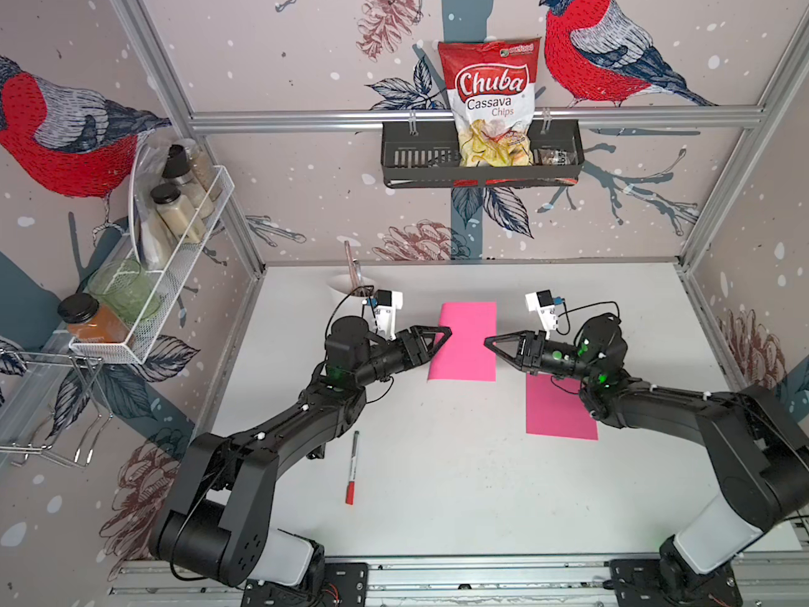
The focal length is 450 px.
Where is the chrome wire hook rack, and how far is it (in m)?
(104, 378), 0.755 m
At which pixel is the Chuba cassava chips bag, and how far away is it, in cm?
(490, 83), 81.3 cm
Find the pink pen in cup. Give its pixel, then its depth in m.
(353, 266), 1.055 m
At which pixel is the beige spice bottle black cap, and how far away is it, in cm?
(177, 213), 77.3 cm
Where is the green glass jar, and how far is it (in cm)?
(124, 286), 70.4 cm
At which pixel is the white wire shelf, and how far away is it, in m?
(177, 193), 0.773 m
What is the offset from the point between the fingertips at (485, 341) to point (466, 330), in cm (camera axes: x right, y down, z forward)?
-3.3, -1.8, 1.0
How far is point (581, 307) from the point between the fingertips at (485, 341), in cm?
17.7
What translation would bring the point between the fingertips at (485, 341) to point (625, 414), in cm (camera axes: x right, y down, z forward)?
19.5, 9.5, -14.1
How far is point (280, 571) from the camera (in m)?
0.585
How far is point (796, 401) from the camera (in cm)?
90.5
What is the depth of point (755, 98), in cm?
94.4
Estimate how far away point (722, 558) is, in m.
0.584
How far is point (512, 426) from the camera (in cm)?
93.1
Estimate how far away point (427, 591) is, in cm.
75.8
